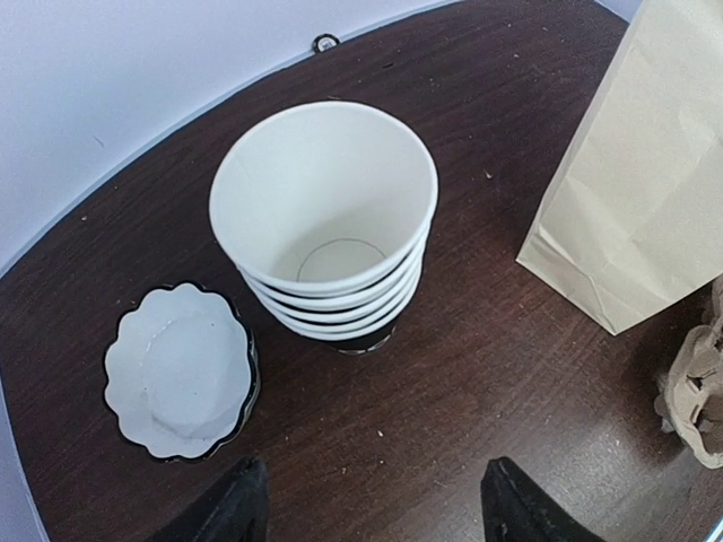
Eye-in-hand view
Query: To keep a napkin apart from the paper bag at (626, 234), which side of the photo, right or left, should it be placed on?
Result: left
Query: To put the paper bag at (626, 234) at the image centre by sliding the object itself, should it move left or right?
Result: left
